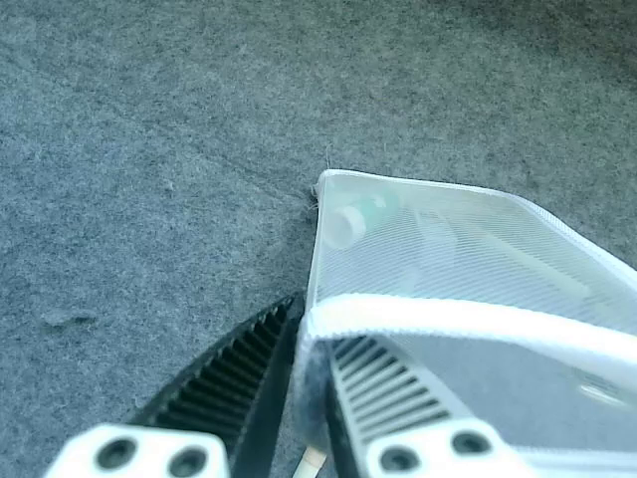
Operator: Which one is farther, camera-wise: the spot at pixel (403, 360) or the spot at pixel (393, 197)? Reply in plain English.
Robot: the spot at pixel (393, 197)
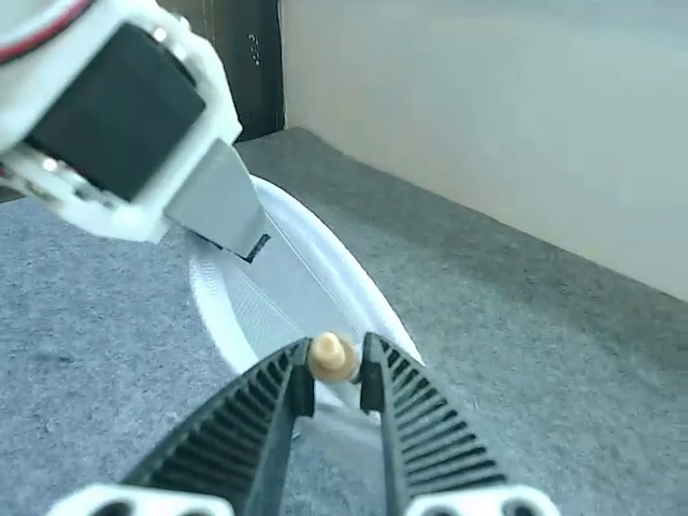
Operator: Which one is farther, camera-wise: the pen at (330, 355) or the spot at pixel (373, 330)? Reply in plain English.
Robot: the spot at pixel (373, 330)
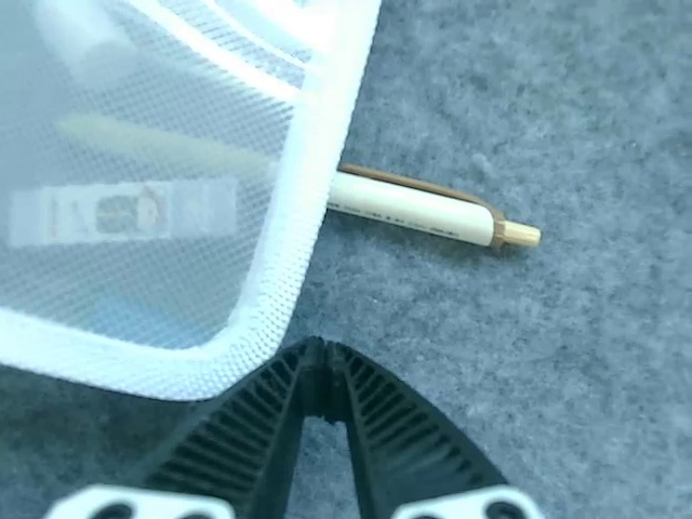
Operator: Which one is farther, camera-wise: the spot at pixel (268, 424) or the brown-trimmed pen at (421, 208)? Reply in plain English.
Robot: the brown-trimmed pen at (421, 208)
